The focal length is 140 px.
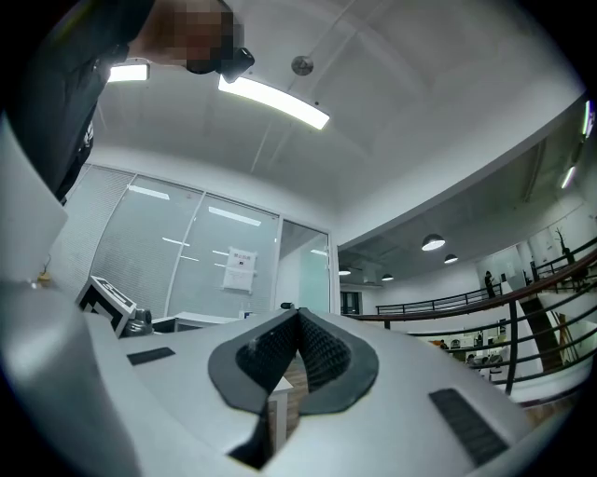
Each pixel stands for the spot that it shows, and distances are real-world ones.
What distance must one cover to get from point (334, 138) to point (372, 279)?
4621mm

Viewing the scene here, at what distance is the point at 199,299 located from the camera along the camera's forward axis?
3.933ft

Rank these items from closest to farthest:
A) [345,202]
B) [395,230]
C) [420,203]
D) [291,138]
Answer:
1. [420,203]
2. [291,138]
3. [345,202]
4. [395,230]

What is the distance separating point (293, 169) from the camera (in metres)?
2.598

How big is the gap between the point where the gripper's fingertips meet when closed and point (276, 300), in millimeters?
1816

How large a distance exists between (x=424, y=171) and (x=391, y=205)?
0.606 meters

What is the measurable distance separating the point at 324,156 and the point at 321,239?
5.135ft

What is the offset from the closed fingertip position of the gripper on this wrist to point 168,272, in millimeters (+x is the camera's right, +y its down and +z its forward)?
(-1331, 276, 1017)

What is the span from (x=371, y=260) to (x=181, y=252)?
6.253 m

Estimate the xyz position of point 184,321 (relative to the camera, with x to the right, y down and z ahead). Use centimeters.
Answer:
(-56.8, 40.3, 52.6)

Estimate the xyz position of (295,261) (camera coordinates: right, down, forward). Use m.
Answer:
(-0.058, 0.307, 2.054)

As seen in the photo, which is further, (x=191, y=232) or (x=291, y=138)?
(x=291, y=138)

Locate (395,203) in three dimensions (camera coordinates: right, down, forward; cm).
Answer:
(125.3, -47.9, 159.6)

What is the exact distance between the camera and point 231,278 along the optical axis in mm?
1439

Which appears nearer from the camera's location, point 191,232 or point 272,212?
point 191,232

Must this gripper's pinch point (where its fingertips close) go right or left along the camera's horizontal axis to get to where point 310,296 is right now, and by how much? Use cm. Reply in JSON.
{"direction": "right", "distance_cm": 16.8}

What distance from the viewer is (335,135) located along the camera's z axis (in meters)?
2.015

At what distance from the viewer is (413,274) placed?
4.924 m

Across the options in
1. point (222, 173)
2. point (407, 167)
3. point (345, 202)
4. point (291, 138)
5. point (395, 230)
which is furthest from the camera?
point (395, 230)

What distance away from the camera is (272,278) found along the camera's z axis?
1.669m

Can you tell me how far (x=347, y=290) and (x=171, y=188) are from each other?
255.67 inches

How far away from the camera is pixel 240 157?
2085mm

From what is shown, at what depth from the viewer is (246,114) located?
167.9 centimetres

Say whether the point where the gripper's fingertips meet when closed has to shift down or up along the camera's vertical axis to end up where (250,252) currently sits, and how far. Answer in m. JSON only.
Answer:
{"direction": "down", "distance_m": 0.087}

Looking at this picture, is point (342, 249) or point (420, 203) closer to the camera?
point (420, 203)

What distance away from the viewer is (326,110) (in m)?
1.667

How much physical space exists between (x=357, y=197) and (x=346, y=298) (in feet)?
15.701
